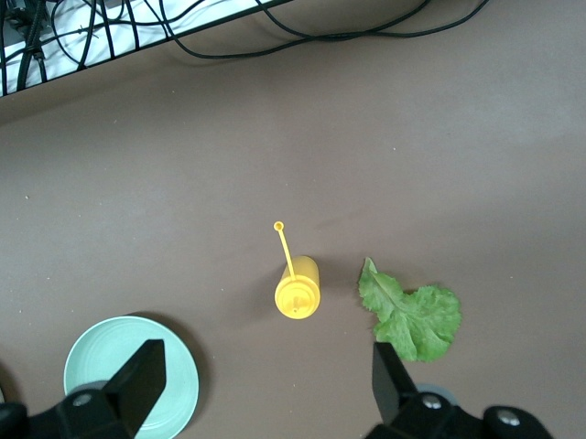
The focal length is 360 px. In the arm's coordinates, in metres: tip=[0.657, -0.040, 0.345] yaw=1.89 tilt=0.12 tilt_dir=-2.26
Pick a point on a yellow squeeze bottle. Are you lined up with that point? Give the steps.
Yellow squeeze bottle: at (298, 288)
Going straight down, the gripper lands at: (296, 274)
Offset right in the picture: about 0.001 m
Offset up in the picture: about -0.012 m
Picture right, in the arm's axes = (cos(yaw), sin(yaw)) = (cos(1.89), sin(1.89)) = (-0.314, 0.949)
Picture up, in the arm's axes = (-sin(yaw), cos(yaw)) = (-0.949, -0.314)
Move = offset right * picture right + offset up * picture up = 0.001 * (-0.314, 0.949) + (-0.012) * (-0.949, -0.314) = (0.011, 0.005) m
New position = tip + move = (0.657, -0.040) + (0.011, 0.005) = (0.668, -0.035) m
Distance to move = sqrt(0.011^2 + 0.005^2) = 0.012 m
Lined up (within 0.02 m)? 0.012 < 0.02, so yes
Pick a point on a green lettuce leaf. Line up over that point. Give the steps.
Green lettuce leaf: at (419, 322)
Going straight down, the gripper lands at: (296, 274)
Offset right in the picture: about 0.164 m
Offset up in the picture: about -0.089 m
Picture right, in the arm's axes = (cos(yaw), sin(yaw)) = (cos(1.89), sin(1.89)) = (-0.314, 0.949)
Picture up, in the arm's axes = (-sin(yaw), cos(yaw)) = (-0.949, -0.314)
Move = offset right * picture right + offset up * picture up = 0.164 * (-0.314, 0.949) + (-0.089) * (-0.949, -0.314) = (0.033, 0.184) m
New position = tip + move = (0.657, -0.040) + (0.033, 0.184) = (0.690, 0.144) m
Distance to move = sqrt(0.033^2 + 0.184^2) = 0.187 m
Lined up before the move (within 0.02 m)? 0.187 >= 0.02, so no
